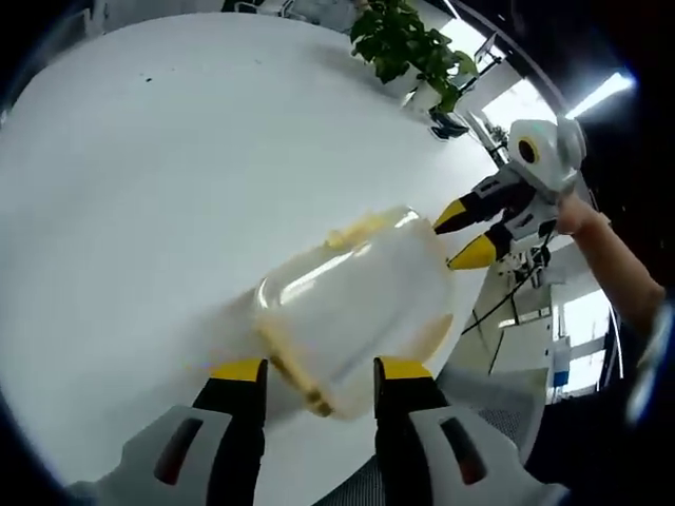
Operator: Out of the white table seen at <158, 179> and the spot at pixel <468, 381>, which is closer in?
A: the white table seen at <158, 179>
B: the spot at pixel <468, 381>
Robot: A: the white table seen at <158, 179>
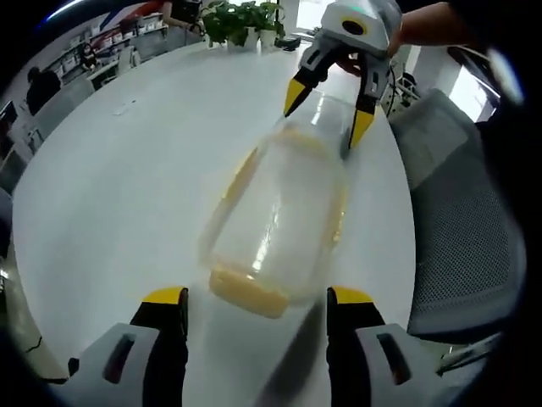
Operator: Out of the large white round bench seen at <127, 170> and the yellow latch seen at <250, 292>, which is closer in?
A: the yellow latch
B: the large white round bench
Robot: A: the yellow latch
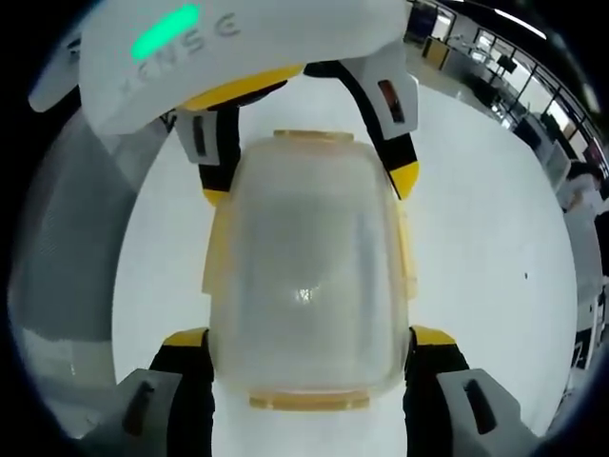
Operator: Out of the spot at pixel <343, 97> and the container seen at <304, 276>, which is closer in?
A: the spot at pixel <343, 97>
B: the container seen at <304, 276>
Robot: B: the container seen at <304, 276>
